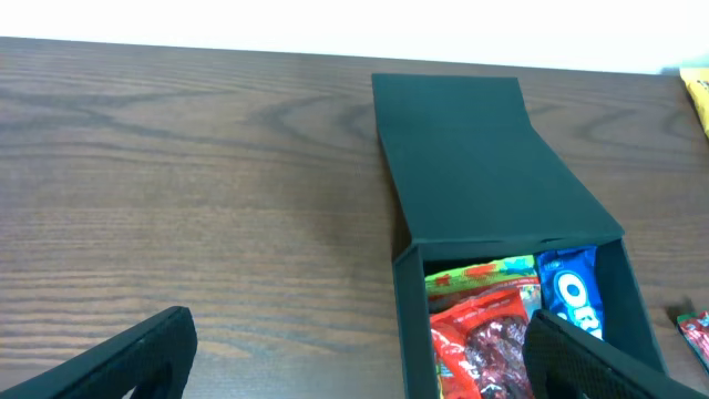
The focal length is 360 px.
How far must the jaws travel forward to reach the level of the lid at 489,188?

25.5 centimeters.

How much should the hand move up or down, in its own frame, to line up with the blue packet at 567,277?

Down: 14.3 centimeters.

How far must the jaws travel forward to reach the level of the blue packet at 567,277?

20.2 centimeters.

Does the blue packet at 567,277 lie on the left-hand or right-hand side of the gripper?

Right.

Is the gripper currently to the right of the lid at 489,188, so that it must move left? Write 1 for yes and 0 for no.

0

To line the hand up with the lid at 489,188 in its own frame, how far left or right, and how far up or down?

Right: 13.1 centimeters and down: 7.5 centimeters.

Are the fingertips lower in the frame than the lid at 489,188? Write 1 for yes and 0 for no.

1.

